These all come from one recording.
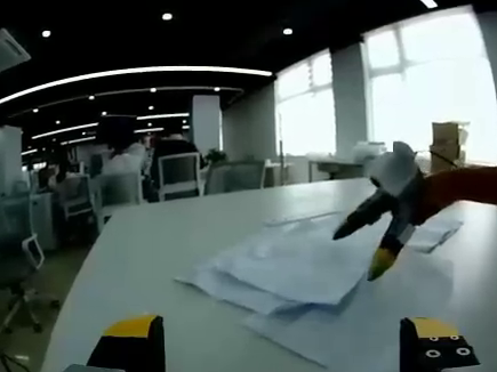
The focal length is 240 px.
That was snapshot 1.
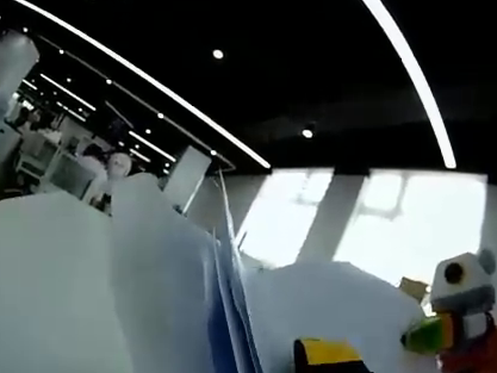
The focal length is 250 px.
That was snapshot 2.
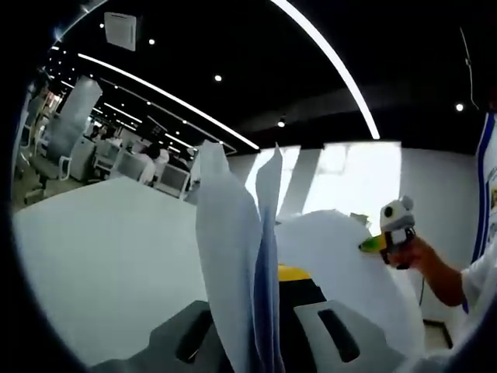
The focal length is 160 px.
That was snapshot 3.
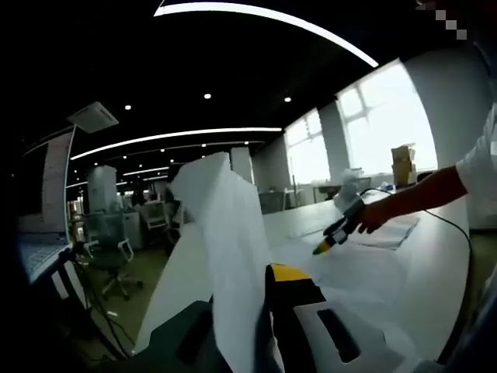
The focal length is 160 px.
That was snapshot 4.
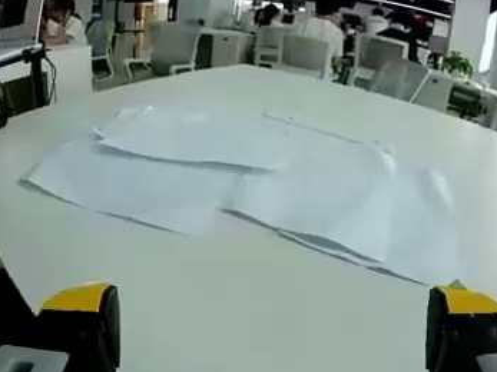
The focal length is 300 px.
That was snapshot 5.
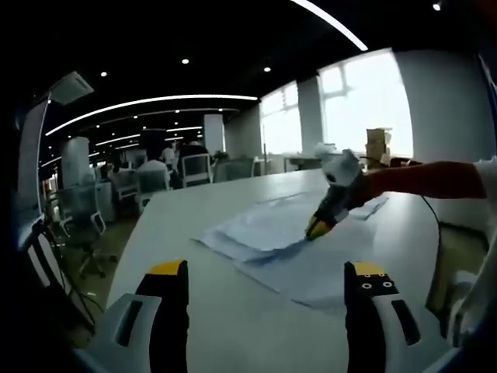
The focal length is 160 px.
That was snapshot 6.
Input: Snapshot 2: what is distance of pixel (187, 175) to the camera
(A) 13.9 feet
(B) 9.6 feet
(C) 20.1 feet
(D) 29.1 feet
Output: (C)
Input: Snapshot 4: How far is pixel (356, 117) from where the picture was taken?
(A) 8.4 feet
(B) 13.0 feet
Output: (A)
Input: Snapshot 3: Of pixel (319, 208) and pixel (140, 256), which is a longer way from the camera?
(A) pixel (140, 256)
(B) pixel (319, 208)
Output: (B)
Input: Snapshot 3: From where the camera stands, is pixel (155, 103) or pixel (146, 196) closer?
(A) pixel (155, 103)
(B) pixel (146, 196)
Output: (B)
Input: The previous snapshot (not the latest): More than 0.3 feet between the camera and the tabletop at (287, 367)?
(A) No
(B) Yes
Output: (B)
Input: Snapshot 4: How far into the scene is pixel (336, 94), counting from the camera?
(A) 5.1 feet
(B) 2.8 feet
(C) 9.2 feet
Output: (C)
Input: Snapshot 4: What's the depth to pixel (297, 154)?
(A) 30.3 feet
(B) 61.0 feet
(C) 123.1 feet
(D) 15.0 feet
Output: (D)
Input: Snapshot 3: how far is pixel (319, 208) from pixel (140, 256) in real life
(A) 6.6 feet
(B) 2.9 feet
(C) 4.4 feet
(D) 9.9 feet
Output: (D)
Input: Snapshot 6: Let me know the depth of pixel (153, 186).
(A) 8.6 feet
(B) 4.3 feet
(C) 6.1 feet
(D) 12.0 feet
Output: (C)
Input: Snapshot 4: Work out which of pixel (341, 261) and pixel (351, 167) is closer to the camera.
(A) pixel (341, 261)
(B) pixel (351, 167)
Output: (A)
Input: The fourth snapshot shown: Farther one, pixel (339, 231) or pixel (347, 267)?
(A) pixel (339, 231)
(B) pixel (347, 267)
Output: (A)
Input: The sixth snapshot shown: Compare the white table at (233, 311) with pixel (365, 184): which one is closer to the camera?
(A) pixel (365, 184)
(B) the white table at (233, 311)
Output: (B)
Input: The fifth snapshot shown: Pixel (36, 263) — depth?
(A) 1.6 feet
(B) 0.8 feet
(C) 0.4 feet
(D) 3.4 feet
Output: (B)
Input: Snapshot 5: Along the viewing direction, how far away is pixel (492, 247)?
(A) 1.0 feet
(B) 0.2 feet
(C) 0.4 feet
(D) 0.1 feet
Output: (A)
